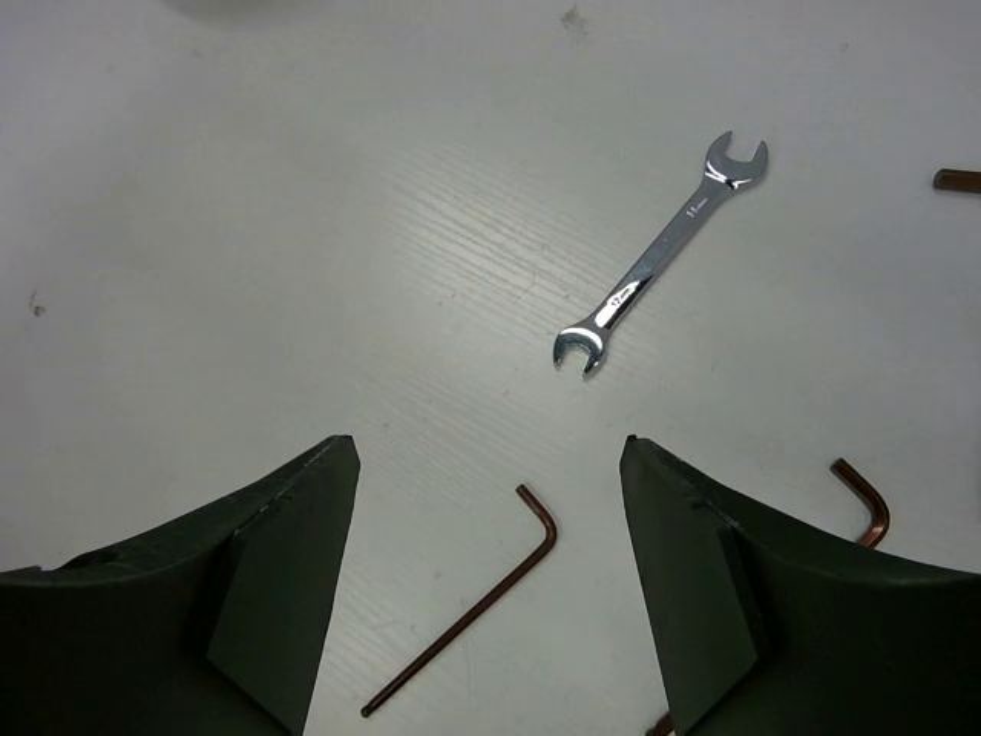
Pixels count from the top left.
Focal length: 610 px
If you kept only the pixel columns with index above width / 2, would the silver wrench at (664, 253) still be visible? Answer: Yes.
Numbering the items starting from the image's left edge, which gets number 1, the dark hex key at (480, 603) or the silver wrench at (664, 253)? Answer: The dark hex key.
